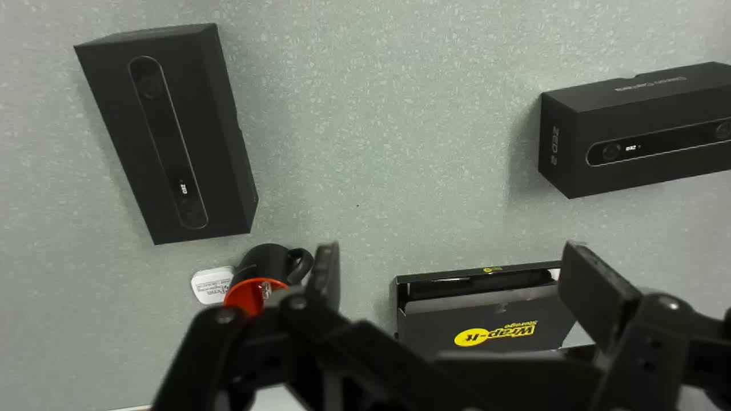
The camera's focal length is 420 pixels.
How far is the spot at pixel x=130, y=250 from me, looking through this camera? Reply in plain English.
The camera sees the spot at pixel x=130, y=250 at a depth of 0.529 m.
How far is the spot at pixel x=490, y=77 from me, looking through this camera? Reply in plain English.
The camera sees the spot at pixel x=490, y=77 at a depth of 0.466 m.
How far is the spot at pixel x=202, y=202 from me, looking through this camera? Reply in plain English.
The camera sees the spot at pixel x=202, y=202 at a depth of 0.425 m.
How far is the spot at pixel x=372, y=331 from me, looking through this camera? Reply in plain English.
The camera sees the spot at pixel x=372, y=331 at a depth of 0.095 m.
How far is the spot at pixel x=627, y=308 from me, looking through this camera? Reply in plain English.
The camera sees the spot at pixel x=627, y=308 at a depth of 0.122 m.
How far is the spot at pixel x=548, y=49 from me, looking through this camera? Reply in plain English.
The camera sees the spot at pixel x=548, y=49 at a depth of 0.456 m.
